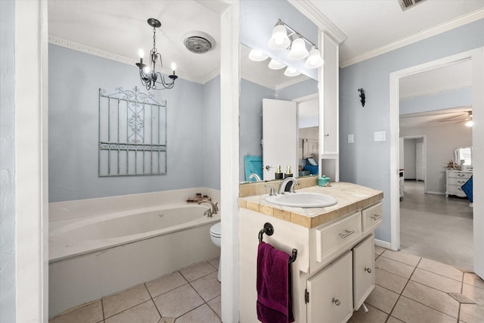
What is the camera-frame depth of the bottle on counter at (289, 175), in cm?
164.8
